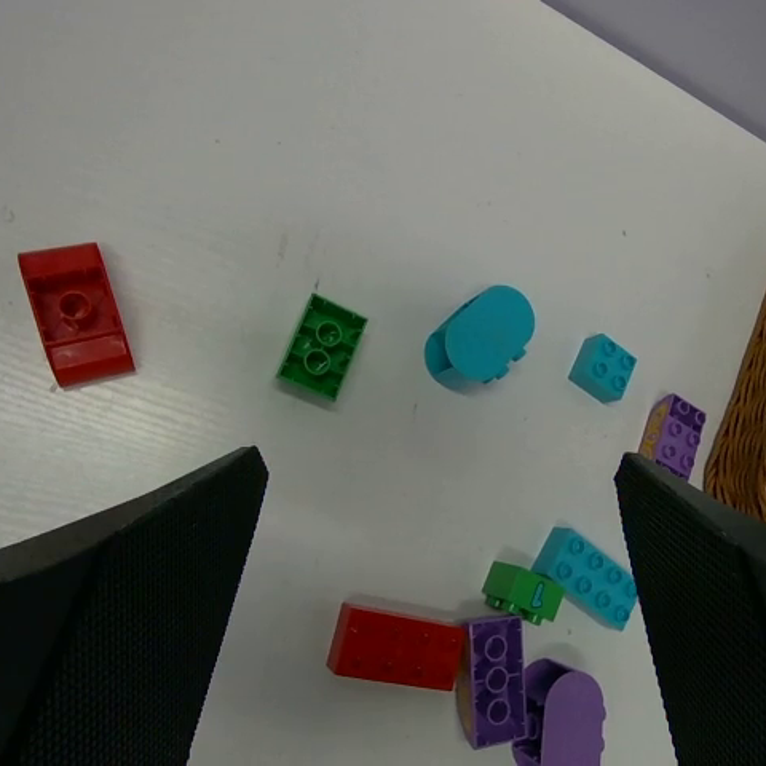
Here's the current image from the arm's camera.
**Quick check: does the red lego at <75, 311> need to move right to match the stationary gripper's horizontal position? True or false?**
True

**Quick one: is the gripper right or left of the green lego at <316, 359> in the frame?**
Right

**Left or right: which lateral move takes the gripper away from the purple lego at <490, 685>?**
Left

